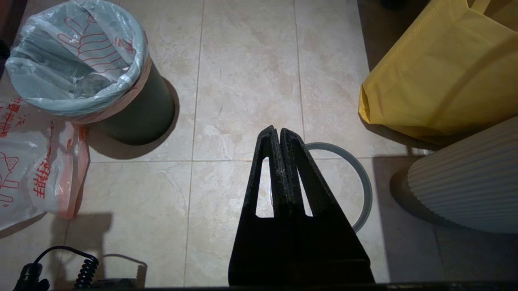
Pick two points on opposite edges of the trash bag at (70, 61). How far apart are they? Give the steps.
Real span ~ 26.5 cm
Edge pixels: (13, 85), (143, 32)
Apparent span = sqrt((143 - 13)**2 + (85 - 32)**2) = 140 px
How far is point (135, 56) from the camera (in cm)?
50.4
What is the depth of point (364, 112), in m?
0.71
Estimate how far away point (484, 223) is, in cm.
47.4
